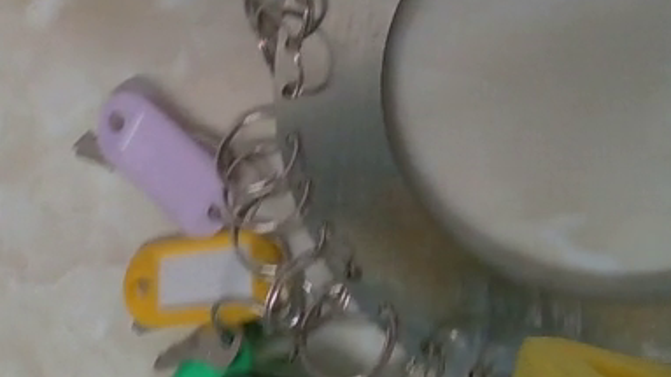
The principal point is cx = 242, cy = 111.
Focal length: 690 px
### Estimate where the pale grey round disc is relative to the camera in 3D, returning x, y, z in mm with axes x right, y down, z forward.
73, -9, 142

